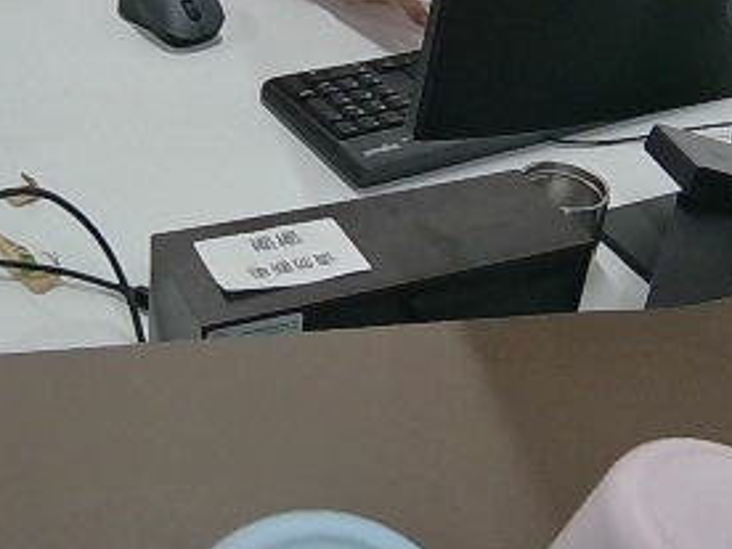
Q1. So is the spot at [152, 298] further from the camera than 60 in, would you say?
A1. nope

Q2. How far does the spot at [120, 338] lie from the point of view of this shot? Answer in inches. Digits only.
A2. 26.5

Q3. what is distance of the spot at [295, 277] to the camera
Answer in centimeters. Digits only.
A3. 61.9

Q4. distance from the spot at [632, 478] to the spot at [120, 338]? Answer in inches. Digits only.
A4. 18.2

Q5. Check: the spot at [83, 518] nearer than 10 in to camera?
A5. nope

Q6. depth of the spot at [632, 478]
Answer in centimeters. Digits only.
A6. 24.9

